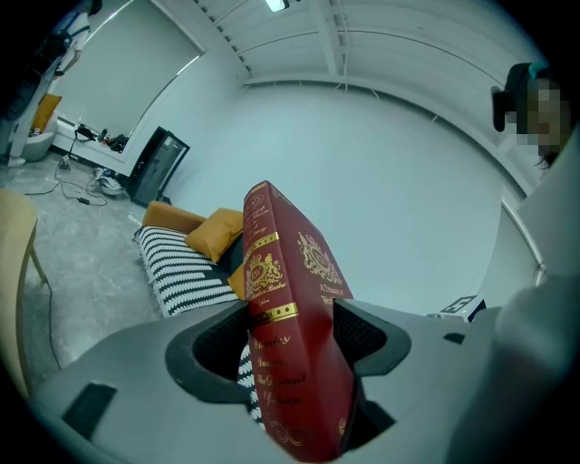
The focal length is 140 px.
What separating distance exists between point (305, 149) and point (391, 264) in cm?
117.0

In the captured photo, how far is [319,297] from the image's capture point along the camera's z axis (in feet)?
0.32

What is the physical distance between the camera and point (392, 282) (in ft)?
2.48

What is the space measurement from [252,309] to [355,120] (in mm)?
1625

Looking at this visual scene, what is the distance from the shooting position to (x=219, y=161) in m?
1.53

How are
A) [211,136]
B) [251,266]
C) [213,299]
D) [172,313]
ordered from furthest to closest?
[211,136], [213,299], [172,313], [251,266]

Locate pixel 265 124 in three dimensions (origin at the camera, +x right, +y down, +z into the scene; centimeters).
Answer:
(-31.5, -134.3, 139.1)

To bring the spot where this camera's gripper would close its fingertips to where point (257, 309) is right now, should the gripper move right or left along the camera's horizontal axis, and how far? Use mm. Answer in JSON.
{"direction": "left", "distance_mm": 29}

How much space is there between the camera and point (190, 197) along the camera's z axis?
1614mm

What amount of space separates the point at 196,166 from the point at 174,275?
6.193 feet

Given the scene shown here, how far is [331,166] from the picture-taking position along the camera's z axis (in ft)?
3.36

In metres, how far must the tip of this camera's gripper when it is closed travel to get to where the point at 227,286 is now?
0.90

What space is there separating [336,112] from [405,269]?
156.6 cm

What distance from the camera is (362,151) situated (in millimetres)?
954

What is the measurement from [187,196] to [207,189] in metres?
0.48

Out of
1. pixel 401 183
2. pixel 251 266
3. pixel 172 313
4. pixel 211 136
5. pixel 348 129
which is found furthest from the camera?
pixel 211 136

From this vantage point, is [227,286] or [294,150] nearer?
[227,286]

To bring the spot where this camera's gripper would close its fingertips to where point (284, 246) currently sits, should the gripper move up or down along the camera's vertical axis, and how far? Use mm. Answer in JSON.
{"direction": "up", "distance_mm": 45}

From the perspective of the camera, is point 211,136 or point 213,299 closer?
point 213,299

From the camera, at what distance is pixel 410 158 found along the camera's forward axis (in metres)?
0.81

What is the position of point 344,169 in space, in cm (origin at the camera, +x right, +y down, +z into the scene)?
(42.6, -51.2, 98.3)

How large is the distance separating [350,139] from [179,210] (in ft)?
5.15

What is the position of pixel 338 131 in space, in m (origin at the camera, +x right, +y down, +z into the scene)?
(0.441, -0.954, 1.057)

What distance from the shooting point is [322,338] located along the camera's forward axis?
0.07 metres

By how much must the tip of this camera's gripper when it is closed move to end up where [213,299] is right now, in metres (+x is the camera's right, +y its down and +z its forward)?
(-0.435, 0.307, 0.545)

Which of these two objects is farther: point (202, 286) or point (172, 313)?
point (202, 286)

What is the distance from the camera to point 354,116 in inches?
40.54
